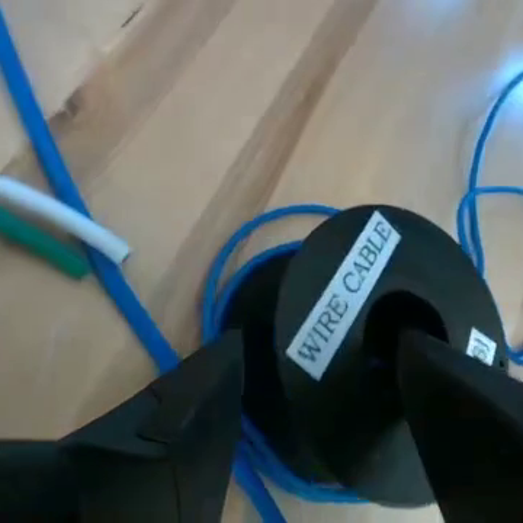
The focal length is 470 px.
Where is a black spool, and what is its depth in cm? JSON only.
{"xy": [330, 423], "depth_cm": 9.2}
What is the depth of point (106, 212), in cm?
10.9
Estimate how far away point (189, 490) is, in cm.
6.3
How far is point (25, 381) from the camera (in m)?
0.094
